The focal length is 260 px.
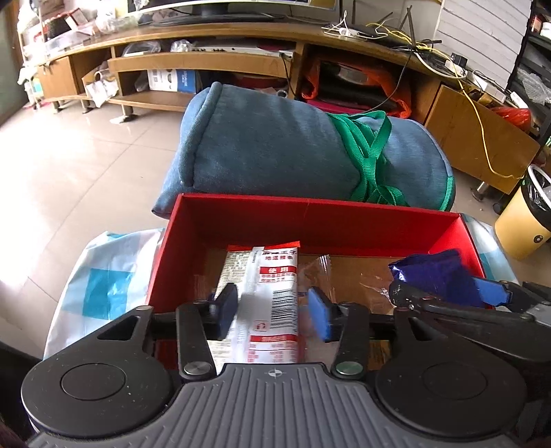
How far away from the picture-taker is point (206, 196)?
21.3cm

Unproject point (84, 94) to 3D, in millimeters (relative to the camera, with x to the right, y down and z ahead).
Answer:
(-907, -659, 839)

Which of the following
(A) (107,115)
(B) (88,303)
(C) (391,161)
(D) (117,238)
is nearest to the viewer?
(B) (88,303)

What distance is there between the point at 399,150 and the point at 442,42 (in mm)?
807

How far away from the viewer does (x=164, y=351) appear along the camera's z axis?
0.161m

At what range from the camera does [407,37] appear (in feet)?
1.913

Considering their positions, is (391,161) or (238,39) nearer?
(391,161)

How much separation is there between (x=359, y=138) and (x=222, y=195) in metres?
0.187

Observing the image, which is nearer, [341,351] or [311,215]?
[341,351]

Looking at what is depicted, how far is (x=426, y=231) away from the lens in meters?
0.237

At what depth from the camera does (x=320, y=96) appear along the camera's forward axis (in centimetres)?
67.0

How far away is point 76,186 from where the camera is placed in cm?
66.9

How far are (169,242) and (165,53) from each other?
75.5 cm

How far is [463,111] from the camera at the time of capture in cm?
50.9

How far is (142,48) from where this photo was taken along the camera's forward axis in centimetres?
63.2

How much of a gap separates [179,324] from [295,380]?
4.8cm

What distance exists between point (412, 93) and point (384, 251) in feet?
2.471

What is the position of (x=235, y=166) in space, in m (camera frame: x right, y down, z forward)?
(-0.035, -0.059, 0.222)

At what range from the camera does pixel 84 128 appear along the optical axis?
88.9 centimetres

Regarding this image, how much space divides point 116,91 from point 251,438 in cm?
116.7

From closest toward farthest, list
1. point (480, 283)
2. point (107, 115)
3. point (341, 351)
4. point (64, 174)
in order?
point (341, 351) < point (480, 283) < point (64, 174) < point (107, 115)

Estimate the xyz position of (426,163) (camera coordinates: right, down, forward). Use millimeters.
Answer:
(200, -92, 292)

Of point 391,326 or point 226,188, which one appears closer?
point 391,326
